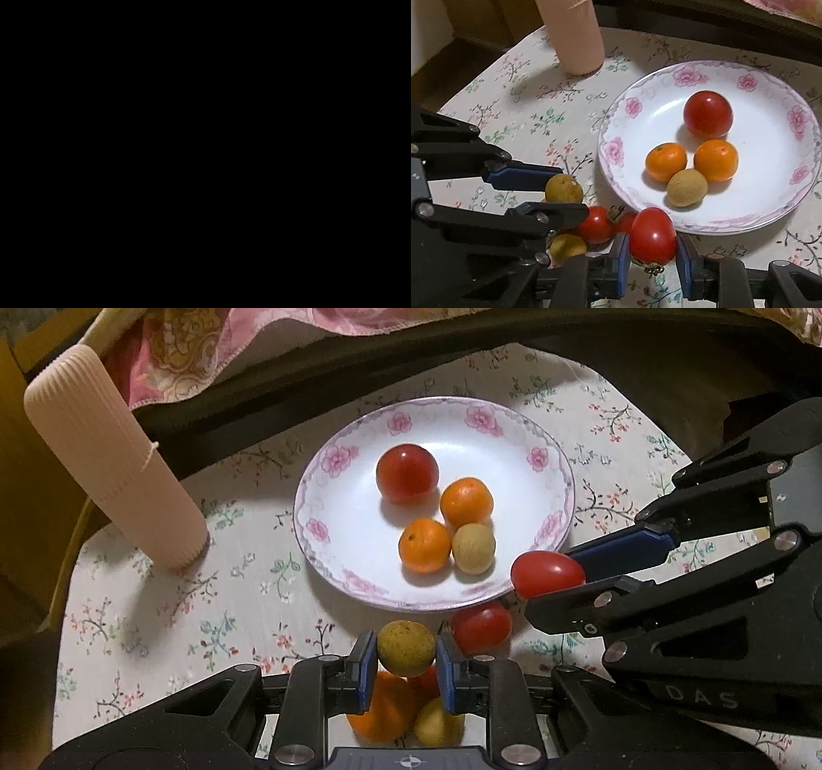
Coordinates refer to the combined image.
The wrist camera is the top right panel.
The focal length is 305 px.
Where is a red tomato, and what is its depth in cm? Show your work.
Pixel: (652, 236)
Edge pixels: (641, 211), (658, 265)
Size in pixels = sqrt((658 - 641)^2 + (265 - 211)^2) = 57 px
Physical size: about 2.7 cm
Distance = focal length * physical size / size in pixels = 305 * 2.7 / 57 = 14.4 cm
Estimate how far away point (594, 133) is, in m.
0.297
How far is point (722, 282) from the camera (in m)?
0.081
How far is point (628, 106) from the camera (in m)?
0.275
